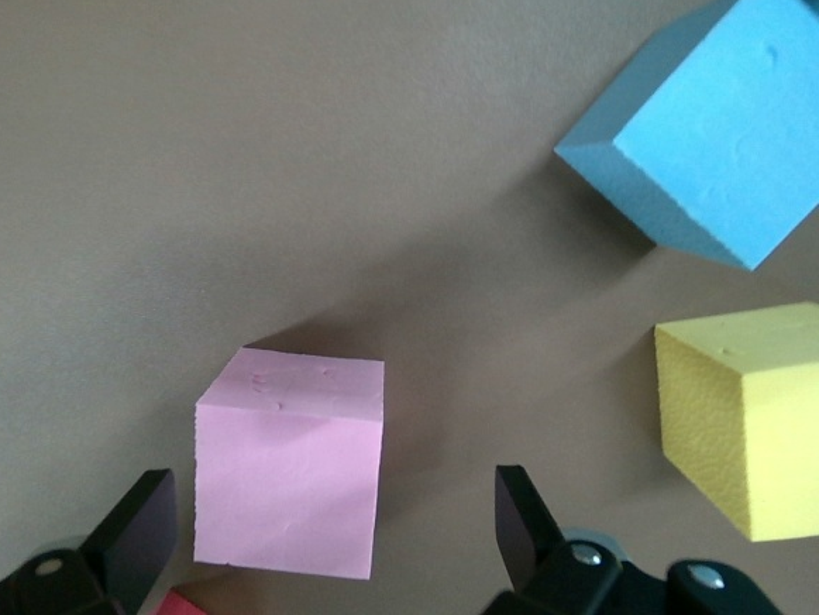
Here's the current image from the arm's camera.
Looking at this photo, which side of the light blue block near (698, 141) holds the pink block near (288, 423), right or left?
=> Left
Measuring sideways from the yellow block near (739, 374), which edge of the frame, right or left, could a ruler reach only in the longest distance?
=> Left
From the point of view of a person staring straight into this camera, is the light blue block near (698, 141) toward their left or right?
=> Left
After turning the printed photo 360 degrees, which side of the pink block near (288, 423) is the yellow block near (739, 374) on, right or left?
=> Right
